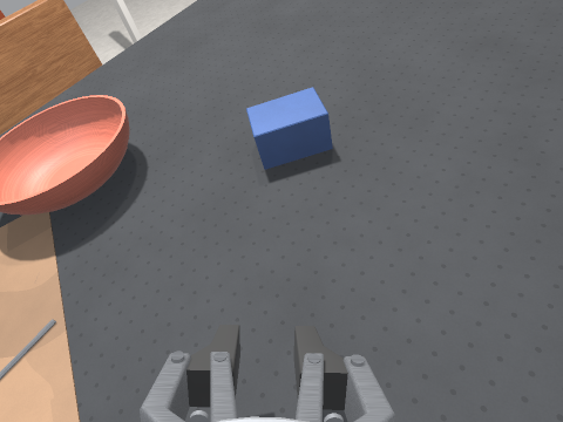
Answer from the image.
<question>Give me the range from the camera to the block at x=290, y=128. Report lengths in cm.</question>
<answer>About 25cm.</answer>
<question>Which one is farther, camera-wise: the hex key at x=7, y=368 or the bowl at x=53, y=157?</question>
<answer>the bowl</answer>
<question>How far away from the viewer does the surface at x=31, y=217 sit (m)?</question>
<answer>About 0.29m from the camera.</answer>
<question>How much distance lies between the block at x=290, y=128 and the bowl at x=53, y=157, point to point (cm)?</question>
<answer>I'd say 24cm.</answer>
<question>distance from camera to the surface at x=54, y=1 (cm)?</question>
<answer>Roughly 141cm from the viewpoint.</answer>
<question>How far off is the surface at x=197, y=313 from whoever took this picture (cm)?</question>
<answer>Somewhere near 20cm.</answer>
